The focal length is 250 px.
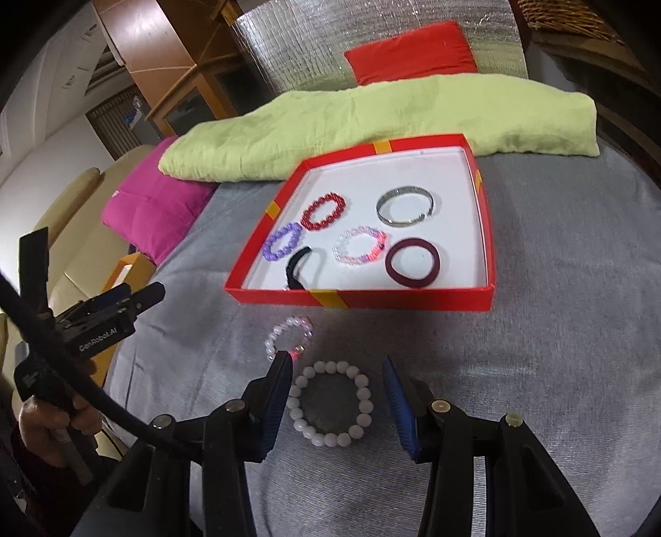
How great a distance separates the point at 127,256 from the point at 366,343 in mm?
683

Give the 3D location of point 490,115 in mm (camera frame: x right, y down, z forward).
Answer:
(222, -250, 245)

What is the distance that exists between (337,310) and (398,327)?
0.056 meters

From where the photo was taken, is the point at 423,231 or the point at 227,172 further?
the point at 227,172

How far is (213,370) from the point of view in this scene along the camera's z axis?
0.234 metres

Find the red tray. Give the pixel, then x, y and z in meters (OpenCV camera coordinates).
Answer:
(360, 298), at (0.019, 0.006, 0.196)

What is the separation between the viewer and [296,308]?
240mm

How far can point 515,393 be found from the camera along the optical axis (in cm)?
12.2

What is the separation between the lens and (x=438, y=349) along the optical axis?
16.3cm

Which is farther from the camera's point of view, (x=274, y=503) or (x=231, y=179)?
(x=231, y=179)

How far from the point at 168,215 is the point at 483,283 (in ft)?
2.037

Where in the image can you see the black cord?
[291, 268]

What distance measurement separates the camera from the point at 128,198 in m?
0.486

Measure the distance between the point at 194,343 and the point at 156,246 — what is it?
34.9 centimetres

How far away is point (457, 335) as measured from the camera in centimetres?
16.4

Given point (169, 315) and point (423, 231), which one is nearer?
point (423, 231)

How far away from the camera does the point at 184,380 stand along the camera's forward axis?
24.2 centimetres

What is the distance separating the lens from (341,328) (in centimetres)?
20.6

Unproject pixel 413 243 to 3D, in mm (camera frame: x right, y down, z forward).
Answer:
(71, -43, 217)
